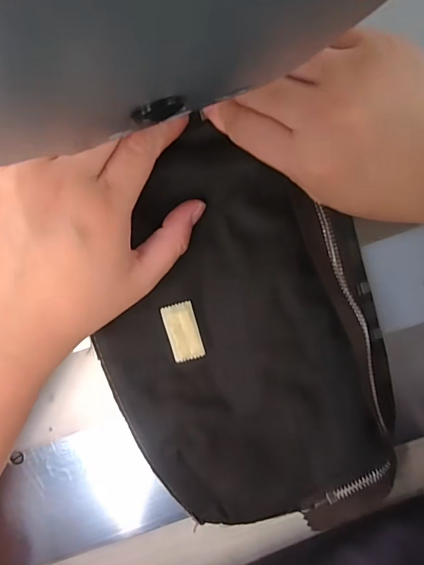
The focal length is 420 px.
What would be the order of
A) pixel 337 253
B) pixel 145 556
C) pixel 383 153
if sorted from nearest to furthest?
pixel 383 153 < pixel 337 253 < pixel 145 556

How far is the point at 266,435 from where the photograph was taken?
0.815 feet

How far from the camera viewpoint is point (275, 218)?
23.3cm

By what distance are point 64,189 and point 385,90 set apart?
0.455 ft

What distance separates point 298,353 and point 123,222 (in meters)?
0.124

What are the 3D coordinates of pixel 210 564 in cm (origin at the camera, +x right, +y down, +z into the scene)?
(-0.1, 19.1, 27.6)

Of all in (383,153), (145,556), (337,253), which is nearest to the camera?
(383,153)

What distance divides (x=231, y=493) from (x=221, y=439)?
0.036 meters

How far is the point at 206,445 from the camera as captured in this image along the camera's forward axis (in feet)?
0.807

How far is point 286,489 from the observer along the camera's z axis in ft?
0.828

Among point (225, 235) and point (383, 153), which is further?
point (225, 235)

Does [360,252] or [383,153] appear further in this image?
[360,252]

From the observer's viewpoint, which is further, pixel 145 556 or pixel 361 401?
pixel 145 556

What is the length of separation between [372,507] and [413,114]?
21.4cm

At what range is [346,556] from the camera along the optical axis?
0.756ft

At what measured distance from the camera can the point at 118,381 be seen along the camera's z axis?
0.246 m

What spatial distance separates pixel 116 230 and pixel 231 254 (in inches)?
2.78

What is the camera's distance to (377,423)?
0.241 m

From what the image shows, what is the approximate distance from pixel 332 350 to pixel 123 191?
0.472 ft

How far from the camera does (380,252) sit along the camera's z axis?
24.0 centimetres

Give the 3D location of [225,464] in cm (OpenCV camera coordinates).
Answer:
(0.9, 11.0, 24.7)

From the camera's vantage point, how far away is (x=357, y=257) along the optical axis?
0.785 ft

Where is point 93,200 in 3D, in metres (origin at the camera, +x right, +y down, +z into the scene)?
(-0.052, -0.036, 0.186)
